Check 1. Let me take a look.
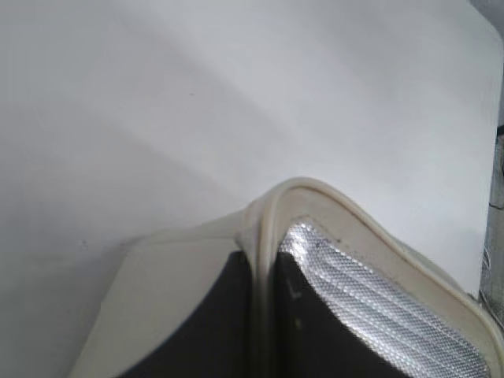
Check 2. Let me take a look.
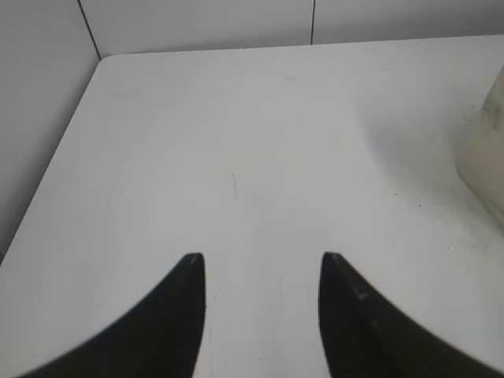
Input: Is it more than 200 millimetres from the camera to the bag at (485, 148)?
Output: Yes.
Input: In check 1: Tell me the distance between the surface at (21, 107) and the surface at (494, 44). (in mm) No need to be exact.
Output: The distance is about 583 millimetres.
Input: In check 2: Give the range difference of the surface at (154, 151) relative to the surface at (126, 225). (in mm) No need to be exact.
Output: The surface at (154, 151) sits 84 millimetres further back.
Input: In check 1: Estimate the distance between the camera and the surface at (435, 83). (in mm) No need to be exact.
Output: Somewhere near 444 millimetres.
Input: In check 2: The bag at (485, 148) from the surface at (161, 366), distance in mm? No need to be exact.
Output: Roughly 404 millimetres.
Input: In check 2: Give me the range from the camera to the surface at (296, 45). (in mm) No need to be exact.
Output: 723 millimetres.
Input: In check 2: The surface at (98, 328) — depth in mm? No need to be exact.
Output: Around 361 millimetres.
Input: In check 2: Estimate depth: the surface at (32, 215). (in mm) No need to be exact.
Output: It's roughly 461 millimetres from the lens.
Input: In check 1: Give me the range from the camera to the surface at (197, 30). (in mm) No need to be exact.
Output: Maybe 304 millimetres.
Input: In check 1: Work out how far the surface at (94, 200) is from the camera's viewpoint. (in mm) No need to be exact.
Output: That's 234 millimetres.
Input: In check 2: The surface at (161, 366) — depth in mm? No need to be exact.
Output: Approximately 74 millimetres.
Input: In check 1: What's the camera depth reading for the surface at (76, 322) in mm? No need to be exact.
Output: I'd say 213 millimetres.
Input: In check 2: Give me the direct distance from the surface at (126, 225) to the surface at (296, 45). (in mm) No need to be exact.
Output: About 469 millimetres.
